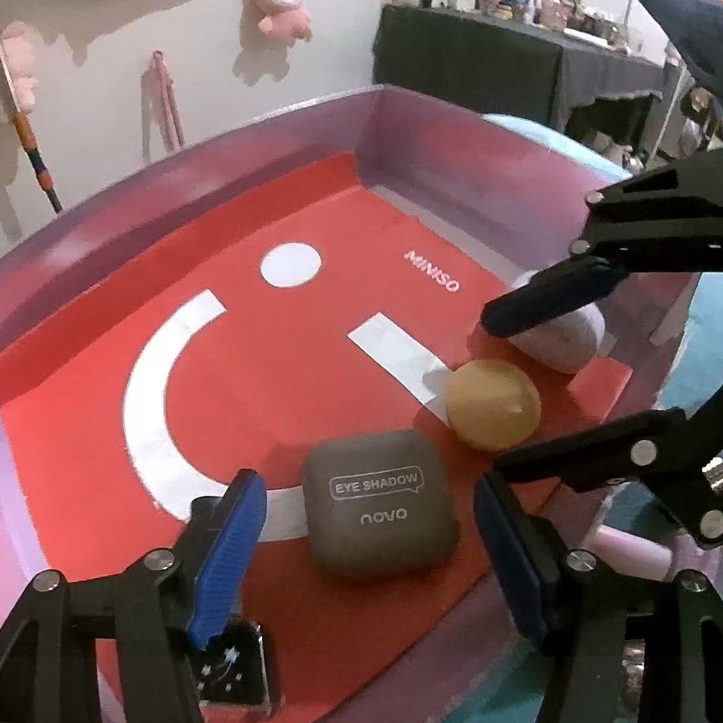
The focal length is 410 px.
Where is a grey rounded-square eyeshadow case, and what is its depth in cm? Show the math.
Location: (378, 505)
Opposite edges: (306, 514), (450, 494)
Apparent span = sqrt((450 - 306)^2 + (514 - 494)^2) = 145 px
True span: about 4.7 cm
Distance = focal length * true span / apparent span = 410 * 4.7 / 145 = 13.3 cm
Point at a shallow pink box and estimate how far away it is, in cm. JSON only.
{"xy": [171, 168], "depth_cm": 17.1}
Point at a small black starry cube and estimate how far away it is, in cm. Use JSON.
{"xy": [238, 675], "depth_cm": 8.9}
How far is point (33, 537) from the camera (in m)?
0.124
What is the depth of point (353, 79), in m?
1.178
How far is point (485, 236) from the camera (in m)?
0.236
